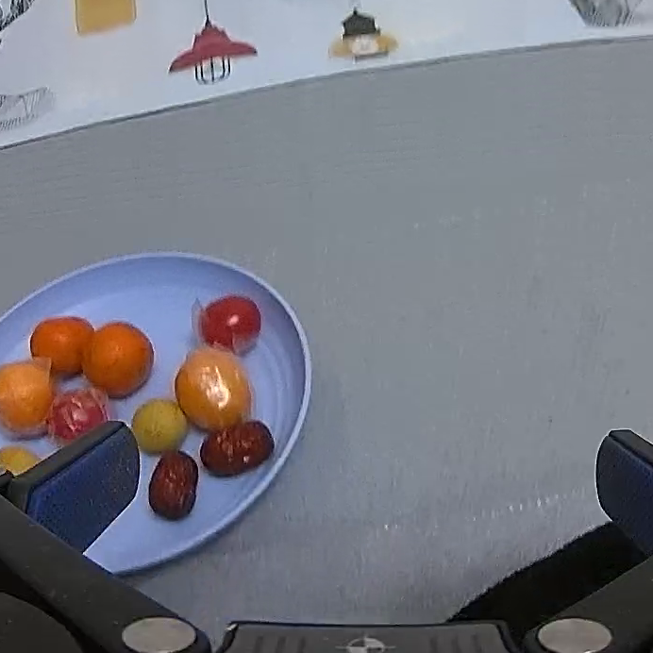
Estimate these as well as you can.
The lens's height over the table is 271mm.
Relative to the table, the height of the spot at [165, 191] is 0mm.
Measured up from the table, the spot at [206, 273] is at 18mm.
